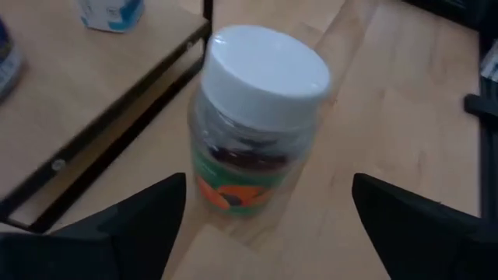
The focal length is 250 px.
Report the bottle near <257, 124>'s offset above or below the gripper's aim line in the tool frame.
Answer: 0.028 m up
The bottle near <257, 124> — depth?
Answer: ~0.098 m
